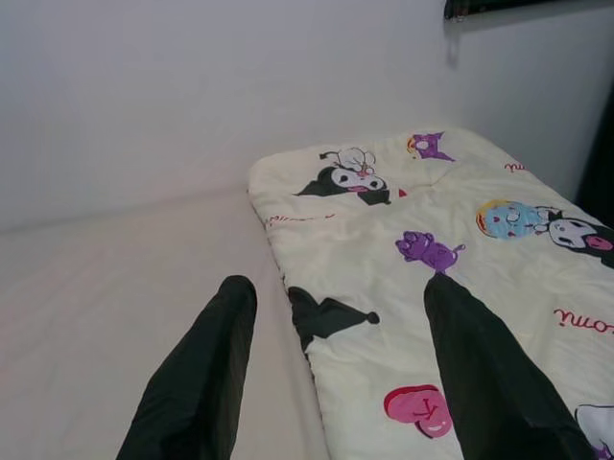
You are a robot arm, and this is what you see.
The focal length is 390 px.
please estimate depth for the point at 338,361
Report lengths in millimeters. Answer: The depth is 491 millimeters.
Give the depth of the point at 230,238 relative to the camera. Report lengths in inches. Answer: I'd estimate 32.6 inches.
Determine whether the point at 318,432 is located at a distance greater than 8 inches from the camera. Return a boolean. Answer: True
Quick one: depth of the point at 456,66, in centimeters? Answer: Roughly 96.3 centimeters from the viewpoint.
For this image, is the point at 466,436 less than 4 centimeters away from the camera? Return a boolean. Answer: False
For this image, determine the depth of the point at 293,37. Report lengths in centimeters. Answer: About 85.6 centimeters from the camera.
